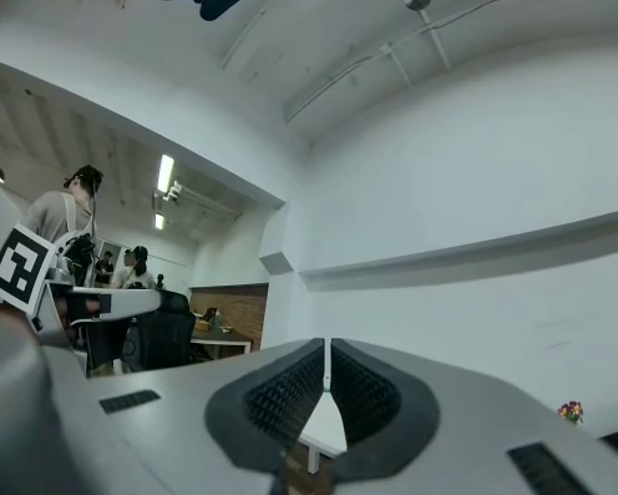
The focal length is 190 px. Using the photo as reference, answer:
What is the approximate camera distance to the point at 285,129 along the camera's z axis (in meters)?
2.037

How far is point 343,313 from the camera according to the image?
53.51 inches

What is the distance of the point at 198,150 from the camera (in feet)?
4.387

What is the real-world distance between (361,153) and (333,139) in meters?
0.642

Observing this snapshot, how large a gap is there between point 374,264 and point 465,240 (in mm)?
594

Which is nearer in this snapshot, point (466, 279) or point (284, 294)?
point (466, 279)

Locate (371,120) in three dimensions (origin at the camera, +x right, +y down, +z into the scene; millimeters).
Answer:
(606, -1269, 1590)

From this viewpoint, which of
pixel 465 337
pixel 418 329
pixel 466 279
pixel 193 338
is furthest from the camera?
pixel 193 338

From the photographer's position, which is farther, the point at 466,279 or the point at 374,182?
the point at 374,182

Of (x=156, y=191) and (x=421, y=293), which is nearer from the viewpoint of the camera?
(x=421, y=293)

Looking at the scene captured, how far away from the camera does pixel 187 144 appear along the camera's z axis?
1276 mm

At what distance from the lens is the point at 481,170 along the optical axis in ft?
2.484

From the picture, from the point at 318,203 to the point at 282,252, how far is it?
57.5 cm

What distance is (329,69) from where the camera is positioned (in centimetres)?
152.6

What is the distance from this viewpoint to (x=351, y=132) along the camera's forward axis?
175.5 centimetres

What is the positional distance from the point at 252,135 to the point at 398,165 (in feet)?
4.670

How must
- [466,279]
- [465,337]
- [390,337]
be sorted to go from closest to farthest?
[465,337]
[466,279]
[390,337]

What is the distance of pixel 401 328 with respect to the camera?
3.307ft

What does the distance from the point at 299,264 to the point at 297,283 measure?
0.546 feet

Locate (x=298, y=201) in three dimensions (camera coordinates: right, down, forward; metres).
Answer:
(-0.108, -0.457, 1.840)

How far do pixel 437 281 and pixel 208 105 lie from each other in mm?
2336

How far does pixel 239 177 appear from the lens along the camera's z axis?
157.3 centimetres

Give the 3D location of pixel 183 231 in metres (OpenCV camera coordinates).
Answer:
(-4.154, -0.517, 5.693)
